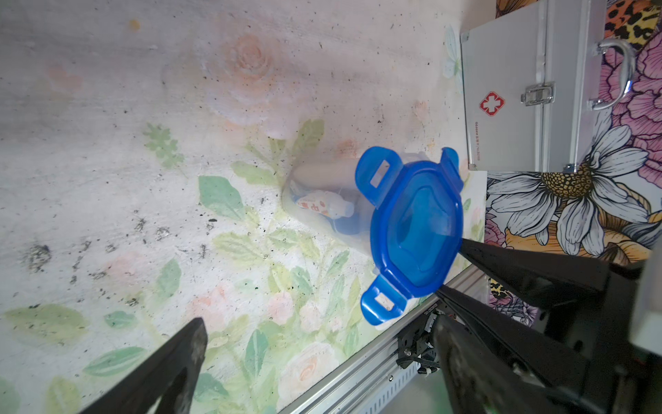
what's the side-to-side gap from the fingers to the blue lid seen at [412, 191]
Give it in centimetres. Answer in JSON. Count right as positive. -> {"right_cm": 5.9}
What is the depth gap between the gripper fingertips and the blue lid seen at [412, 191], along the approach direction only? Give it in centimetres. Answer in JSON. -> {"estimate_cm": 7.8}
